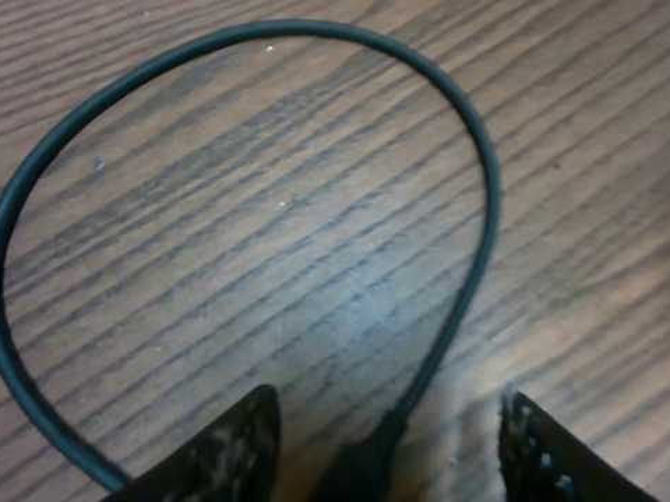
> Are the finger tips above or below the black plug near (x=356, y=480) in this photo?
above
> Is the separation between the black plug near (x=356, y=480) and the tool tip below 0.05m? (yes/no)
yes
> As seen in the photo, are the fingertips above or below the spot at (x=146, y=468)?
above
